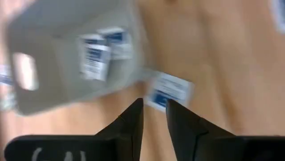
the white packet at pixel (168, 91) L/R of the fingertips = right
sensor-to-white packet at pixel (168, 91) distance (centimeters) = 19.7
